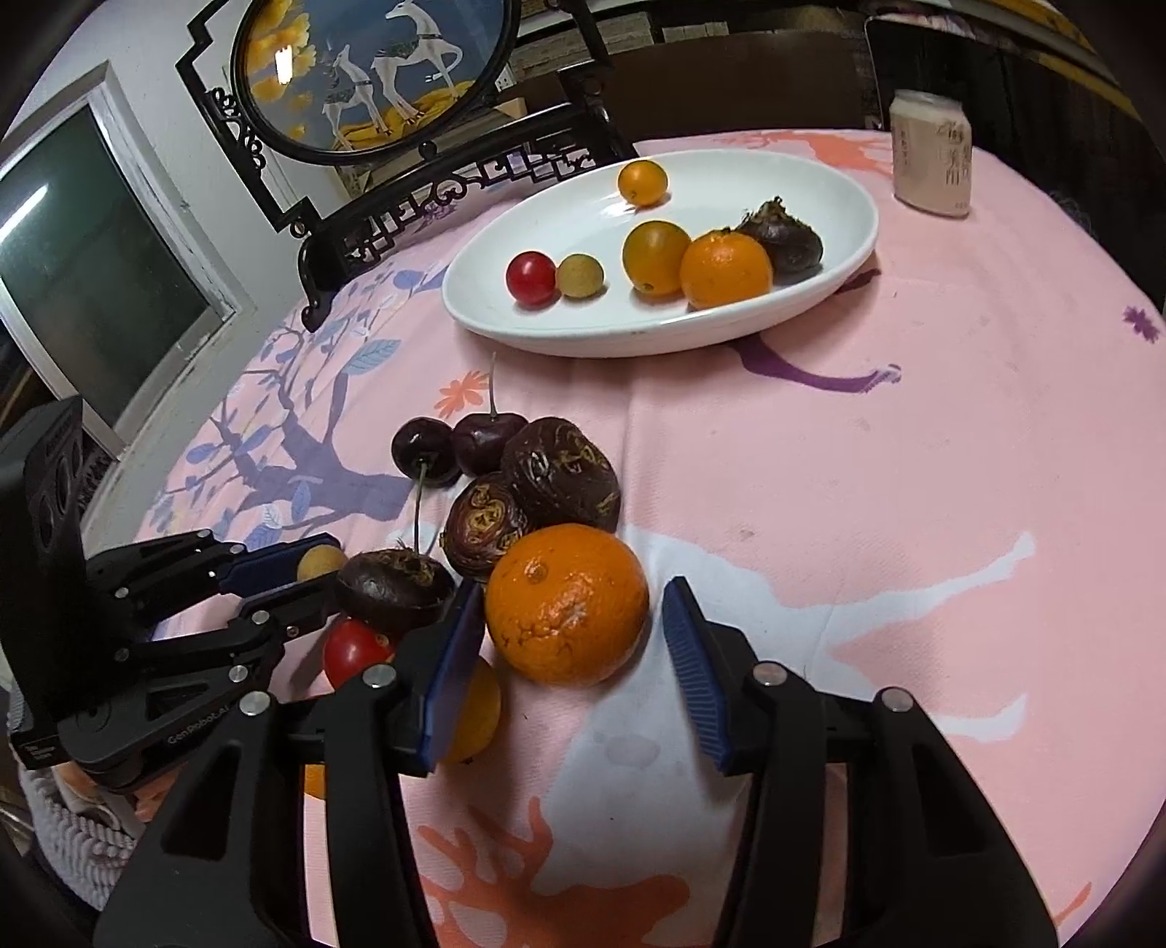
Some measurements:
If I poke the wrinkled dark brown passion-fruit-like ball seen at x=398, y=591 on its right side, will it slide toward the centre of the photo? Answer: no
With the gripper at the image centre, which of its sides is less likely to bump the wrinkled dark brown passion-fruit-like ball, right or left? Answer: right
